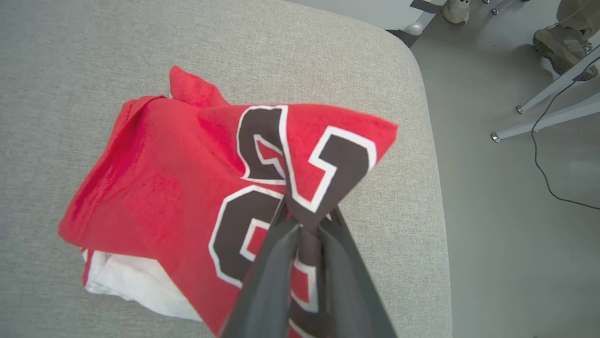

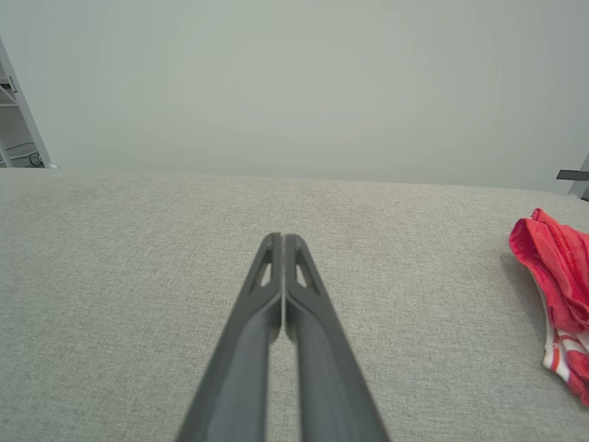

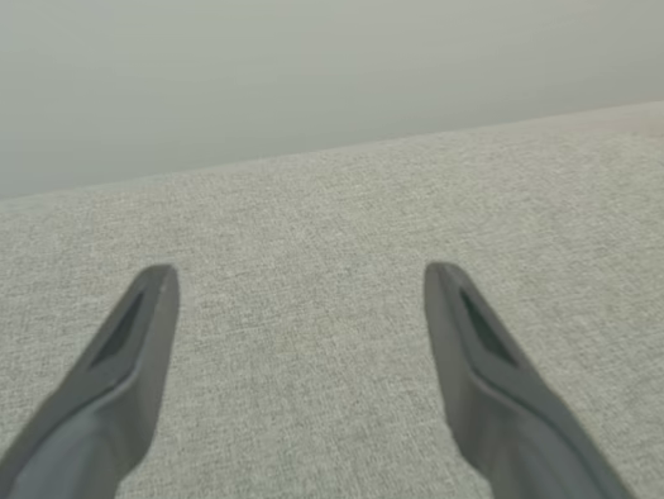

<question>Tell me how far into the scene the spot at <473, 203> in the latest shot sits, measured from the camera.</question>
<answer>About 31.4 centimetres.</answer>
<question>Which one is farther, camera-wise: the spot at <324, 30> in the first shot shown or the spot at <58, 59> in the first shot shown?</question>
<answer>I'd go with the spot at <324, 30> in the first shot shown.</answer>
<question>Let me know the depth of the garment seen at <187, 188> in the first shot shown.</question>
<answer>I'd say 14.0 centimetres.</answer>
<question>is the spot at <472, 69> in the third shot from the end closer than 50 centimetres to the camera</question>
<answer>no</answer>
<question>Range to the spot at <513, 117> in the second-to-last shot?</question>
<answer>It's 62.2 centimetres away.</answer>
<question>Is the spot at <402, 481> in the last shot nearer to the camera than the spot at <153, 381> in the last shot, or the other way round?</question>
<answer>The spot at <153, 381> in the last shot is nearer.</answer>
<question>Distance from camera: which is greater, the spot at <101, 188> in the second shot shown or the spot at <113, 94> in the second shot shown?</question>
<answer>It's the spot at <113, 94> in the second shot shown.</answer>
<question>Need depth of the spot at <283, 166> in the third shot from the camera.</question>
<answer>The spot at <283, 166> in the third shot sits about 36.3 centimetres away.</answer>
